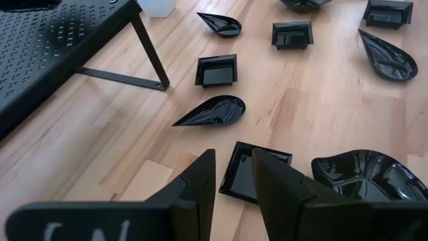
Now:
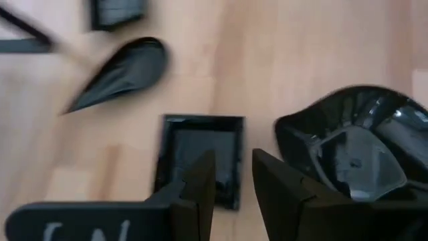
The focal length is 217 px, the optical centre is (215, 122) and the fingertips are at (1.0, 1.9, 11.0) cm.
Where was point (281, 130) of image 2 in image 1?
[315, 166]
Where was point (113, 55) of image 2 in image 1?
[205, 101]
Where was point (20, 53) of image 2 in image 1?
[146, 88]
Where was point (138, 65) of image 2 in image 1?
[222, 110]
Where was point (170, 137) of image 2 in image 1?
[238, 156]
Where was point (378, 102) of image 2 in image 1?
[379, 160]
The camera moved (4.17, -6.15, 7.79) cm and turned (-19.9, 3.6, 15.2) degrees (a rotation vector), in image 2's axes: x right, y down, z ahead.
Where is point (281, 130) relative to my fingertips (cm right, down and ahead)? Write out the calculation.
Match in image 1: (315, 166)
Lens distortion: small
Without the rotation = (315, 166) rotated by (19.9, -3.6, -15.2) degrees = (298, 65)
Parallax in y = 65 − 130 = -65 px
Pixels from centre = 65 − 122 = -57 px
Depth = (focal length × move down − pixels from centre × move ahead) ÷ parallax = (217 × (-6.15) − (-57) × 7.79) ÷ (-65) = (-1334.55 − (-444.03)) ÷ (-65) = -890.52 ÷ (-65) = 13.7 cm
Right of the camera = (x − centre x) × depth ÷ focal length = (281 − 215) × 13.7 ÷ 217 = 4.2 cm
Down from the camera = (y − centre y) × depth ÷ focal length = (130 − 122) × 13.7 ÷ 217 = 0.5 cm
Offset = (right, down, depth) − fingertips = (4.2, 0.5, 13.7) − (1.0, 1.9, 11.0) = (3.2, -1.4, 2.7) cm
Would the fingertips close on that exact spot? no
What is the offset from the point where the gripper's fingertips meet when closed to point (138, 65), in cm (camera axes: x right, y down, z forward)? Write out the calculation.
Match in image 1: (222, 110)
Lens distortion: small
Without the rotation = (222, 110) rotated by (19.9, -3.6, -15.2) degrees = (194, 31)
Parallax in x = 194 − 138 = 56 px
Pixels from centre = 194 − 215 = -21 px
Depth = (focal length × move right − pixels from centre × move ahead) ÷ parallax = (217 × 4.17 − (-21) × 7.79) ÷ 56 = (904.89 − (-163.59)) ÷ 56 = 1068.48 ÷ 56 = 19.1 cm
Right of the camera = (x − centre x) × depth ÷ focal length = (138 − 215) × 19.1 ÷ 217 = -6.8 cm
Down from the camera = (y − centre y) × depth ÷ focal length = (65 − 122) × 19.1 ÷ 217 = -5.0 cm
Offset = (right, down, depth) − fingertips = (-6.8, -5.0, 19.1) − (1.0, 1.9, 11.0) = (-7.8, -6.9, 8.1) cm
Would the fingertips close on that exact spot? no
